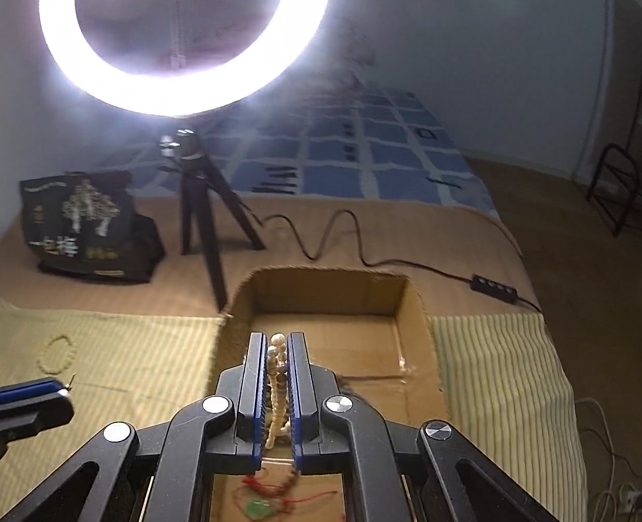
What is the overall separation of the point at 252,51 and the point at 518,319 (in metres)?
0.40

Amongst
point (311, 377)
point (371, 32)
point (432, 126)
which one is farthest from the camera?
point (371, 32)

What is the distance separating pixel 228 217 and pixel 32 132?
0.56 metres

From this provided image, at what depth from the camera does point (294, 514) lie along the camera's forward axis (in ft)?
0.62

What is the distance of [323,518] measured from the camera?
7.43 inches

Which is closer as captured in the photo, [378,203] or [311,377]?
[311,377]

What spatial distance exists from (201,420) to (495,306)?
0.39 meters

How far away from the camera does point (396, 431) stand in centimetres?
7.4

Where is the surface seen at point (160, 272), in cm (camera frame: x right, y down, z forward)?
(-21.4, 1.5, 39.2)

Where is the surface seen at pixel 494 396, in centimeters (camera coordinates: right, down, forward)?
(17.8, 13.3, 26.8)

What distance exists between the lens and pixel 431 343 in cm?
25.2

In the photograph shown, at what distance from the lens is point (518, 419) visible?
0.25 metres

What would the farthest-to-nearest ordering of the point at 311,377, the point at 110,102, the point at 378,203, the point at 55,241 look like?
the point at 378,203
the point at 55,241
the point at 110,102
the point at 311,377

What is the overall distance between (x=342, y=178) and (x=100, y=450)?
0.60 metres

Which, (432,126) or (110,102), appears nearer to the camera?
(110,102)

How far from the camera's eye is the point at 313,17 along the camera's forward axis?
0.20 metres

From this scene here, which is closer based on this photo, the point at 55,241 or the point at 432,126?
the point at 55,241

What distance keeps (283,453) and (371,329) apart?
15.3 centimetres

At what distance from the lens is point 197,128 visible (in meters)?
0.28

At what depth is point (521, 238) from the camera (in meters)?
1.05

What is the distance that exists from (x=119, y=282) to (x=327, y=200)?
1.143 feet

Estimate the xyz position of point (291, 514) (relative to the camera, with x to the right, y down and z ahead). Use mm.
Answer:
(-14, 195, 190)

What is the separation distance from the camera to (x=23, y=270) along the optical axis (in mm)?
368
